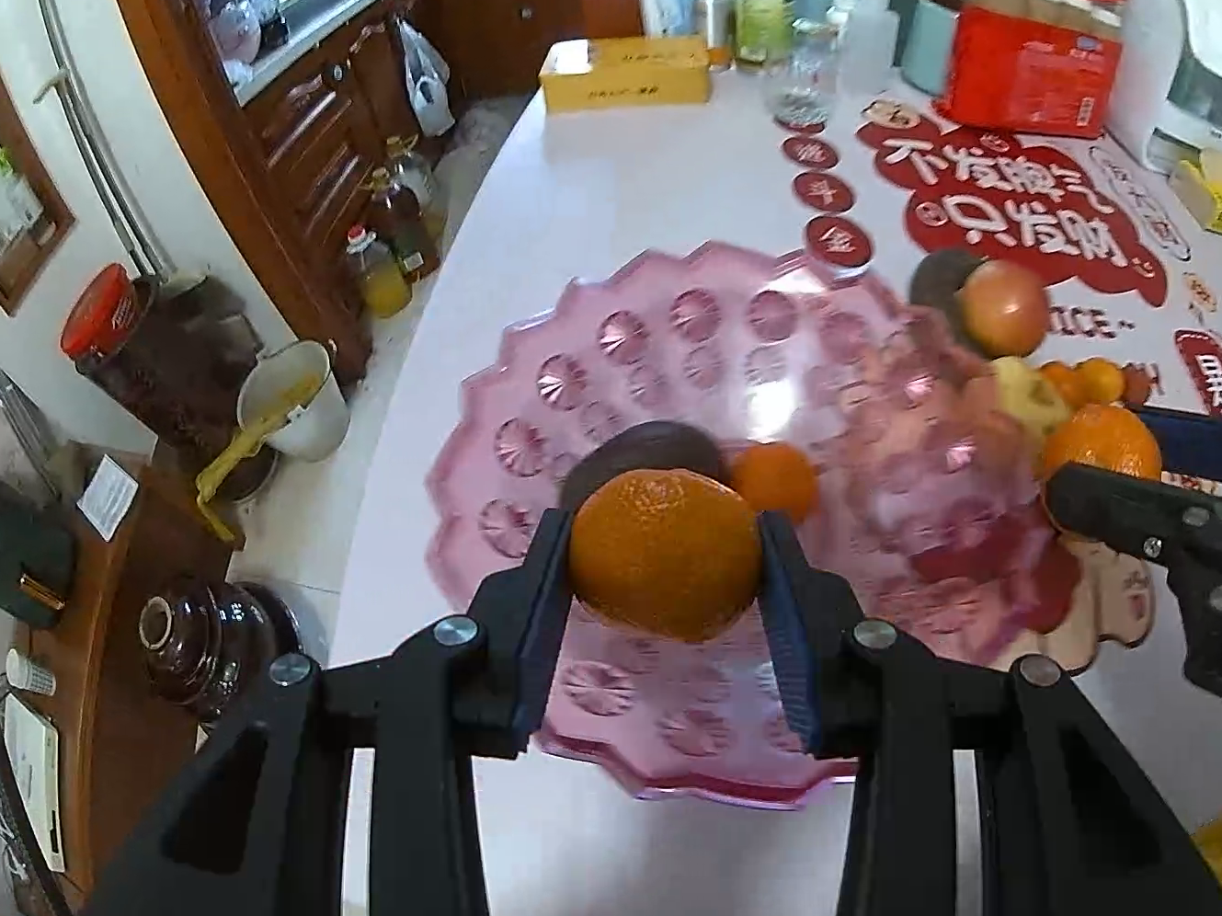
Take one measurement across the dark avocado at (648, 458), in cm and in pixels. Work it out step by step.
Actual span ≈ 7.2 cm
Opposite edges: (567, 474), (717, 446)
Apparent span = √((717 − 567)² + (474 − 446)²) = 153 px
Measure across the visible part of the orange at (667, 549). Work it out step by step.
Actual span ≈ 3.2 cm
Opposite edges: (643, 629), (691, 471)
Apparent span = √((691 − 643)² + (629 − 471)²) = 165 px
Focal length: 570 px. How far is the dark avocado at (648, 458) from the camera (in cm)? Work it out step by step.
Depth = focal length × actual span / apparent span = 570 × 7.2 / 153 = 26.8 cm
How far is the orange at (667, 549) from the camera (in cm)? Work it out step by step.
Depth = focal length × actual span / apparent span = 570 × 3.2 / 165 = 11.1 cm
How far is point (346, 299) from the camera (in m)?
1.289
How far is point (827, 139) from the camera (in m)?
0.515
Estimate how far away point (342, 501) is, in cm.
110.5
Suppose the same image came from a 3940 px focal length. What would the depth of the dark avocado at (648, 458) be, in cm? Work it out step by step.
Depth = focal length × actual span / apparent span = 3940 × 7.2 / 153 = 185.4 cm
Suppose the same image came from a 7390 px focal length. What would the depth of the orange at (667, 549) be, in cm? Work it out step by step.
Depth = focal length × actual span / apparent span = 7390 × 3.2 / 165 = 143.3 cm
